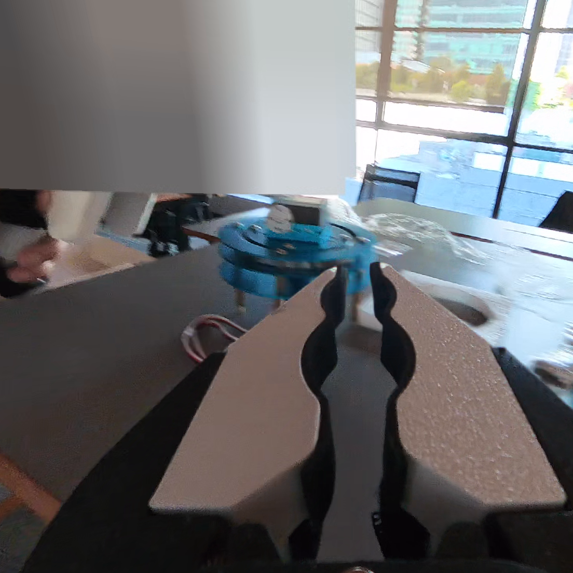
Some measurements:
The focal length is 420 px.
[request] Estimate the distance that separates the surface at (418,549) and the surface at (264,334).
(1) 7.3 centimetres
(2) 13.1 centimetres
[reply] (2) 13.1 centimetres
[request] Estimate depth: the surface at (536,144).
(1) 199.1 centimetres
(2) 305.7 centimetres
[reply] (2) 305.7 centimetres
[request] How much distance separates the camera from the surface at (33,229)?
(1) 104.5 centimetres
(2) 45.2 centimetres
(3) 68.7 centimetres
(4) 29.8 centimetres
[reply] (4) 29.8 centimetres
